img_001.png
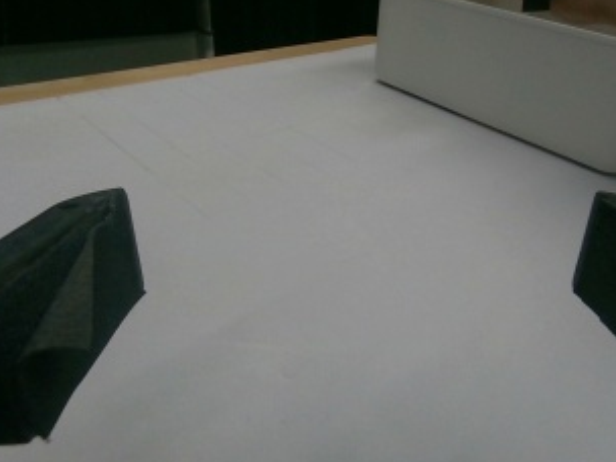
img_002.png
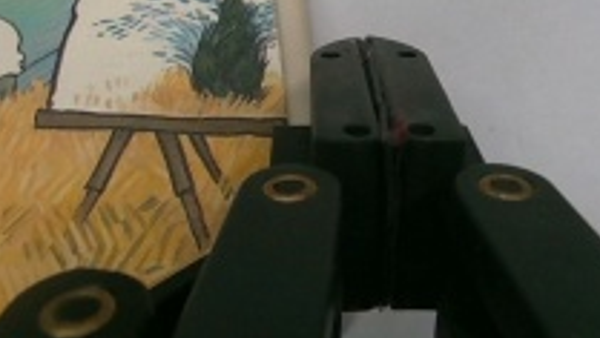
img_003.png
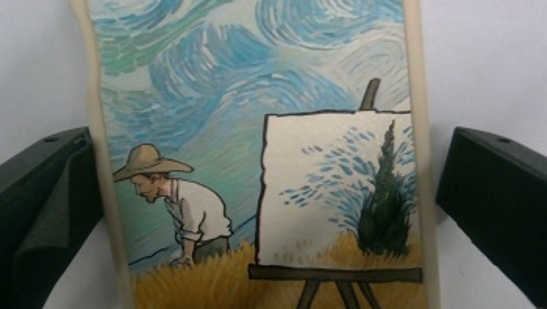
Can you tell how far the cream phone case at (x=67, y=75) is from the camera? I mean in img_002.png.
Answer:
Estimated at 119 millimeters.
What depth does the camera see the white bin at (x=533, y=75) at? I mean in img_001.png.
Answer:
Maybe 334 millimeters.
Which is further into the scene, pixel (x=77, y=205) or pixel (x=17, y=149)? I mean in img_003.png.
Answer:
Pixel (x=17, y=149), I'd say.
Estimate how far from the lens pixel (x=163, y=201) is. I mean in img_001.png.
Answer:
I'd estimate 265 millimeters.
